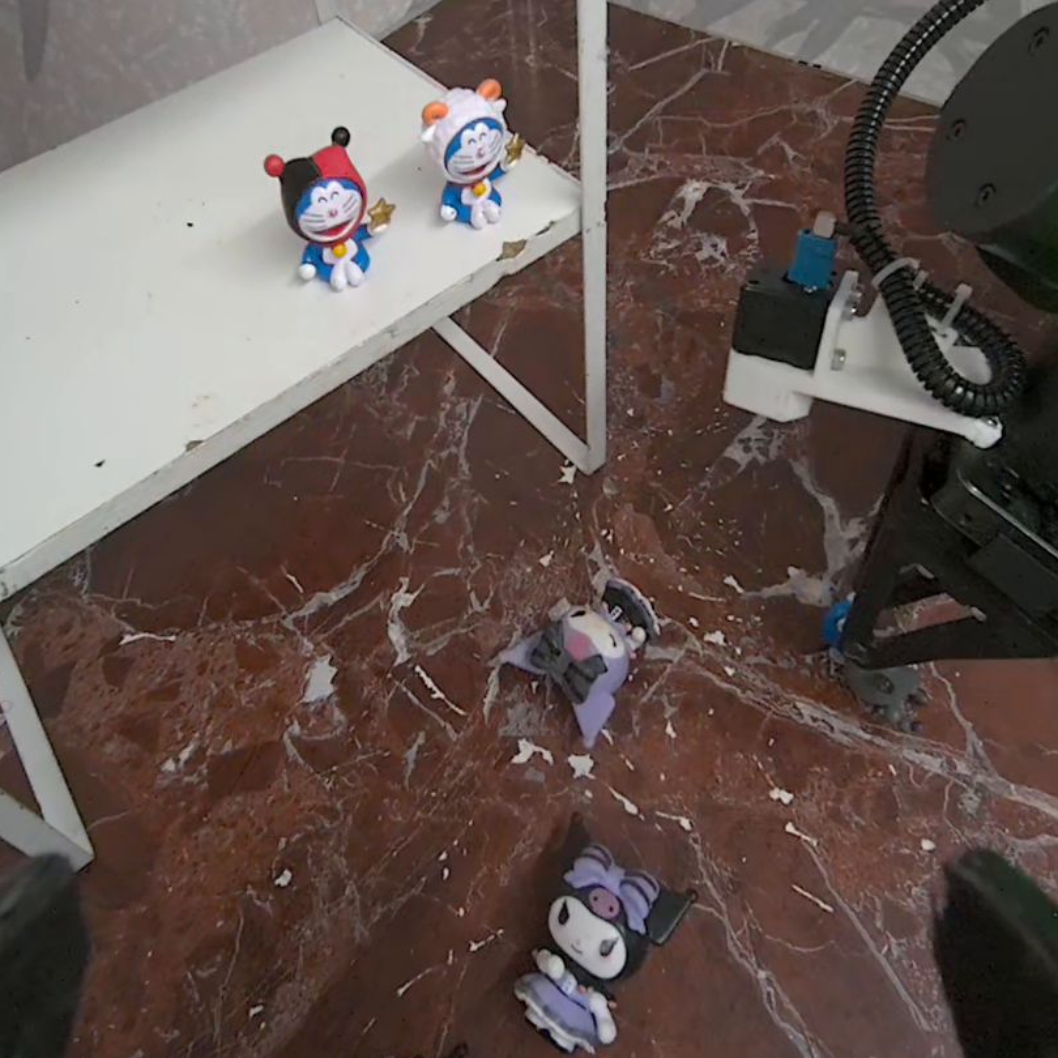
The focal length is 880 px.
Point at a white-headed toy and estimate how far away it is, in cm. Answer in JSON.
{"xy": [468, 136], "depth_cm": 31.2}
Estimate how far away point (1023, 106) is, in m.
0.221
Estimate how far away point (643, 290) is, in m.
0.548
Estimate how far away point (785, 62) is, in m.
0.690
